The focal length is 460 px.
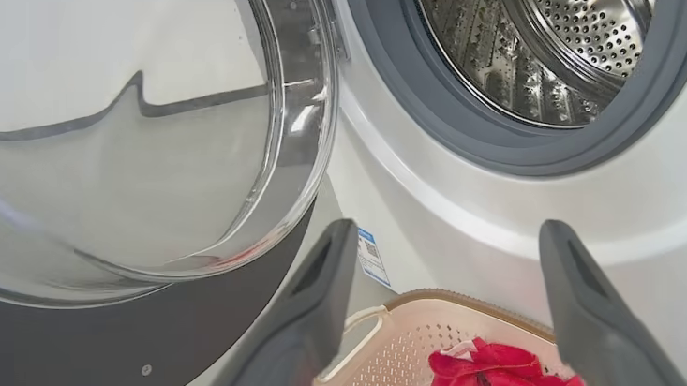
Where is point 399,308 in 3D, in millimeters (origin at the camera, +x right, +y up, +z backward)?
(63, -125, -495)

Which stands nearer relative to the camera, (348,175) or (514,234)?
(514,234)

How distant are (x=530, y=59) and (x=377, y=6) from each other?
265 millimetres

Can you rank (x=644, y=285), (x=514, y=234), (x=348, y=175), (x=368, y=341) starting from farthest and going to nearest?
(x=348, y=175) → (x=368, y=341) → (x=514, y=234) → (x=644, y=285)

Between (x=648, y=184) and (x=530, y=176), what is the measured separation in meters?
0.102

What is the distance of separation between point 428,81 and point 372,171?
5.22 inches

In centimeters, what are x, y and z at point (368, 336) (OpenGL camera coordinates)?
(2.9, -14.8, -48.3)

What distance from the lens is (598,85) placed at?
0.541 meters

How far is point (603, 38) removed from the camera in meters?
0.518

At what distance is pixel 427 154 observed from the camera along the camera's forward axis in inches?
17.70

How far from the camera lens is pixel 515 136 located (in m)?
0.374

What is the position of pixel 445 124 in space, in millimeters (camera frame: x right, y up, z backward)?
(94, 62, -407)

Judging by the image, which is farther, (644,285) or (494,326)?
(494,326)

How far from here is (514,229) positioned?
15.70 inches

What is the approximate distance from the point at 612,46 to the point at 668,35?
362 mm

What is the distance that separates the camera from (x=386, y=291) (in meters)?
0.694

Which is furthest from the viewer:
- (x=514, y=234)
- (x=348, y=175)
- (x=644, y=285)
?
(x=348, y=175)

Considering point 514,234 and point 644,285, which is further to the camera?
point 514,234

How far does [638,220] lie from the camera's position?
0.286 m

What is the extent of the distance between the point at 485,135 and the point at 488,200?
6.3 centimetres

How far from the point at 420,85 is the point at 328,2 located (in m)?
0.119

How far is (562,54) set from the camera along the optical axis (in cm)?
56.1

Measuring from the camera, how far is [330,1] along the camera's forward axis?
439 mm
